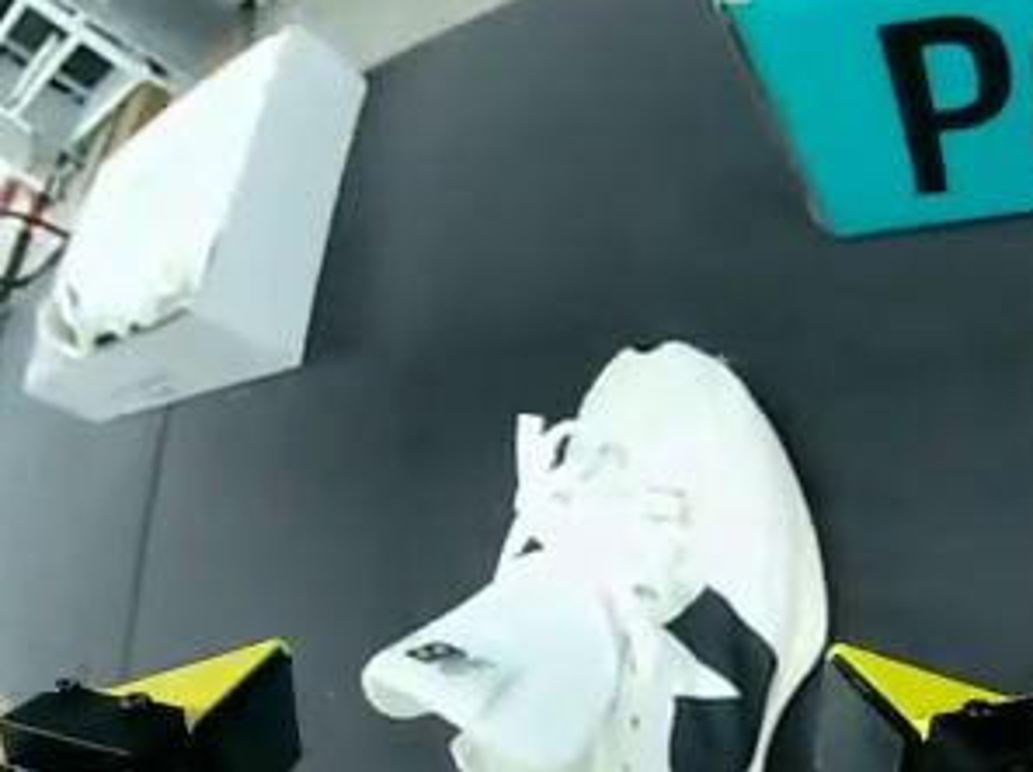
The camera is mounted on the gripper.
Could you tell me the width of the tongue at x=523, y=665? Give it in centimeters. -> 5.9 centimeters
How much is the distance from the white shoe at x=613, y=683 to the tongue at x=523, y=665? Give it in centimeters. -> 3.2 centimeters
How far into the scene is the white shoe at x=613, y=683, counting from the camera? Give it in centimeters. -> 21.3 centimeters
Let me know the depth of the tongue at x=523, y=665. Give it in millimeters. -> 200 millimeters
